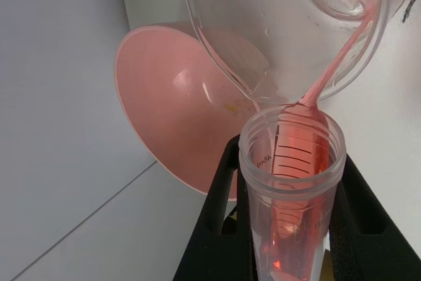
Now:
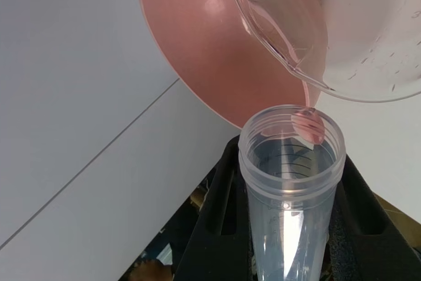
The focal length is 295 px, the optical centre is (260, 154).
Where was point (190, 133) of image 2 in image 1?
[158, 225]
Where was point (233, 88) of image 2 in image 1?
[201, 156]
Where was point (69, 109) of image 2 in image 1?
[27, 187]
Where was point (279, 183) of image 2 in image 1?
moved
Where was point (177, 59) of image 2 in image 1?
[146, 130]
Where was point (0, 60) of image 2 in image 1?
out of view
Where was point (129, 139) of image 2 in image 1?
[90, 227]
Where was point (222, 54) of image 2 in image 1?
[190, 125]
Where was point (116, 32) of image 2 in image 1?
[89, 112]
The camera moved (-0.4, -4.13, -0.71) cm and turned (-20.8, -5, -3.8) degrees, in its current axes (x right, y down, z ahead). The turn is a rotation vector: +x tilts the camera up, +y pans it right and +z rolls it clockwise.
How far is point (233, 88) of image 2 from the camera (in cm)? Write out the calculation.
Match in image 1: (201, 156)
Lens distortion: small
Corrected for the turn = (201, 156) rotated by (20.8, 5, 3.8) degrees = (228, 42)
Disparity in y = 42 − 88 = -46 px
Pixels from centre = 42 − 154 = -112 px
Depth = (focal length × move down − pixels from centre × move ahead) / disparity = (295 × (-4.13) − (-112) × (-0.71)) / (-46) = (-1218.35 − 79.52) / (-46) = -1297.87 / (-46) = 28.2 cm
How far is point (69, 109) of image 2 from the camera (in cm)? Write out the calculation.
Match in image 1: (27, 187)
Lens distortion: small
Corrected for the turn = (27, 187) rotated by (20.8, 5, 3.8) degrees = (61, 65)
Disparity in y = 65 − 109 = -44 px
Pixels from centre = 65 − 154 = -89 px
Depth = (focal length × move down − pixels from centre × move ahead) / disparity = (295 × (-4.13) − (-89) × (-0.71)) / (-44) = (-1218.35 − 63.19) / (-44) = -1281.54 / (-44) = 29.1 cm
